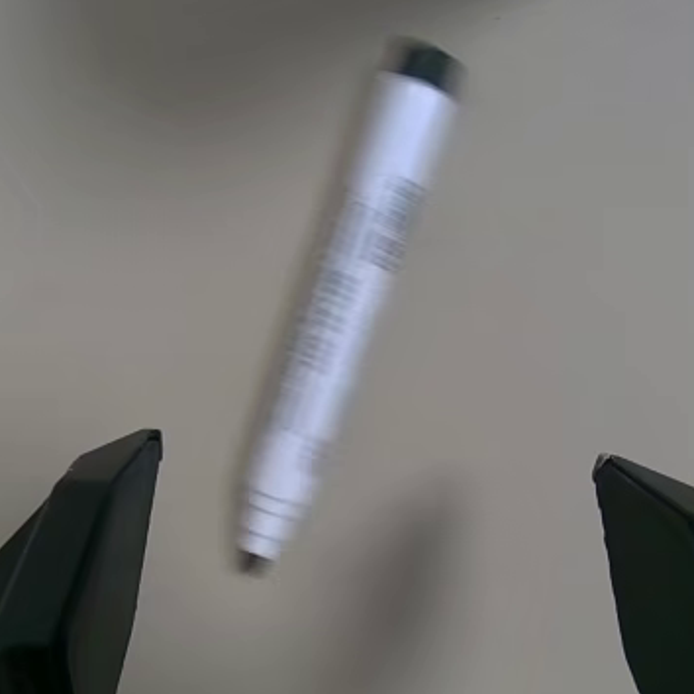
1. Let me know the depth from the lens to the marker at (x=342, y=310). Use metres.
I'd estimate 0.165 m.
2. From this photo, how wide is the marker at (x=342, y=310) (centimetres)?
1.5 cm, roughly.
